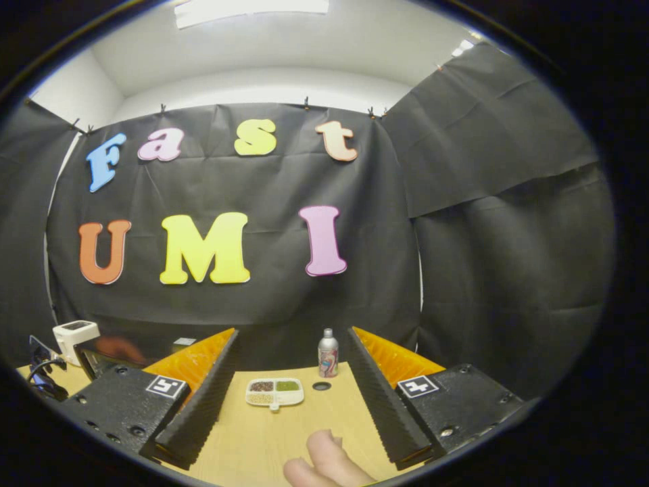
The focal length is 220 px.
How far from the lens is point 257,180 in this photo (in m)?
0.892

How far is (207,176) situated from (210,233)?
300mm

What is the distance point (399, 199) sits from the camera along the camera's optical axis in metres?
1.057

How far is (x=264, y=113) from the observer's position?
95.9 centimetres

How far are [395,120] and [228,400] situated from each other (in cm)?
160.4

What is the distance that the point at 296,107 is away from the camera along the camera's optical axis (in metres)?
1.039

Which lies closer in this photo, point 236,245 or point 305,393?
point 305,393

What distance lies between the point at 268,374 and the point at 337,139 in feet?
4.092

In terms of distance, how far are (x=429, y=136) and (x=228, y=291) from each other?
3.896ft

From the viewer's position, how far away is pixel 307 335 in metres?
0.834

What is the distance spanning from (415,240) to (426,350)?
624mm

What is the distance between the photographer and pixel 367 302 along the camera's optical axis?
94.8 centimetres

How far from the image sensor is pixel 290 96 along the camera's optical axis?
3.485 ft

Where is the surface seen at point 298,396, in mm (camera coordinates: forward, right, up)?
(458, -49, -475)

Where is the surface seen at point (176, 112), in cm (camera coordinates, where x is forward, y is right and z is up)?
(76.2, -75.7, 83.2)

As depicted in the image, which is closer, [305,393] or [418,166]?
[305,393]

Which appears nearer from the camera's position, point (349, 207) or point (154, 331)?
point (154, 331)

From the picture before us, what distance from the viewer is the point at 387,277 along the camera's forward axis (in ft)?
3.202

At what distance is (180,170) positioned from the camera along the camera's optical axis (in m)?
0.756

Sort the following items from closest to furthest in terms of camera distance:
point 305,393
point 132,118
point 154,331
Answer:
1. point 305,393
2. point 154,331
3. point 132,118

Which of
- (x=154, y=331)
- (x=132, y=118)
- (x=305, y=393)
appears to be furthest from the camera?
(x=132, y=118)

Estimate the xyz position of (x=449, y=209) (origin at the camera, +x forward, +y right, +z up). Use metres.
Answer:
(0.799, 0.536, 0.162)

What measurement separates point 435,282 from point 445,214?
33.5cm
